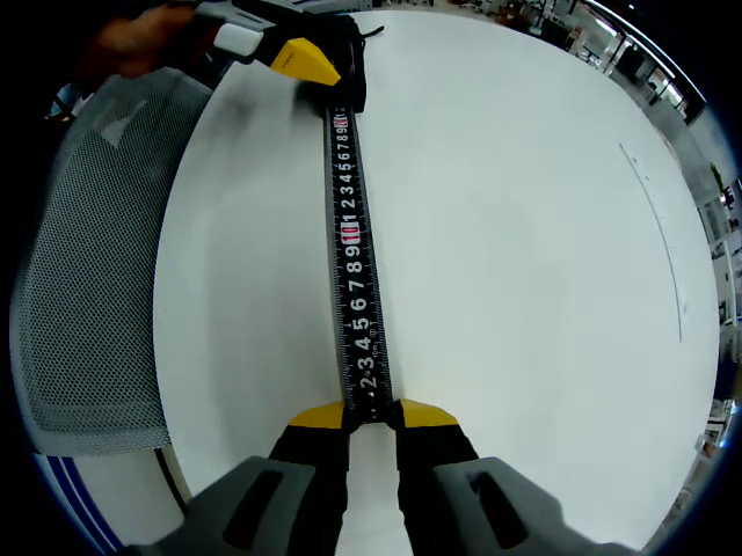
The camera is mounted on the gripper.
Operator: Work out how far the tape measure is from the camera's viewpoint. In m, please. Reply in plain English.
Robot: 0.119 m from the camera.
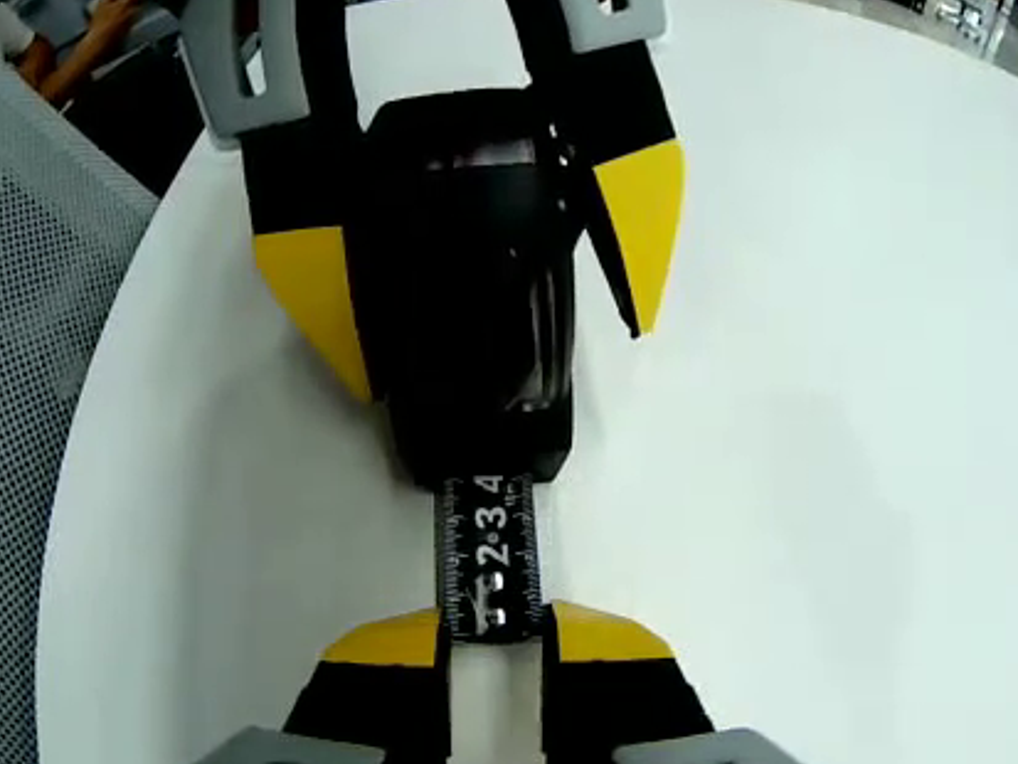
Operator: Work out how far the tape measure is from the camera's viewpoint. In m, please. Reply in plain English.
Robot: 0.129 m from the camera.
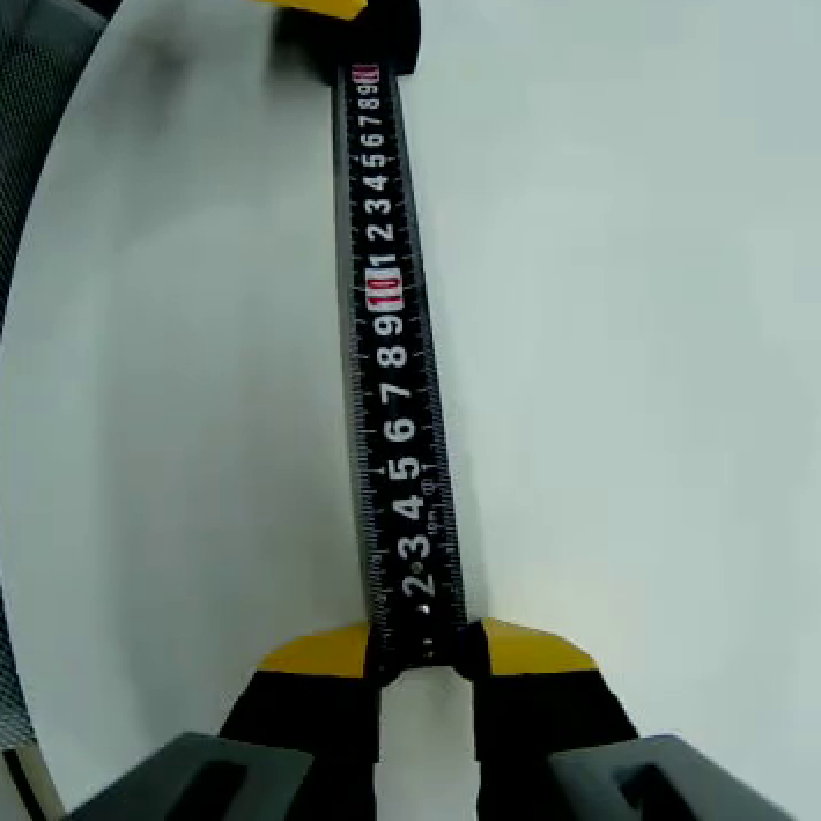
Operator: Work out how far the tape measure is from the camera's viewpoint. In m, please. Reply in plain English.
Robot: 0.120 m from the camera.
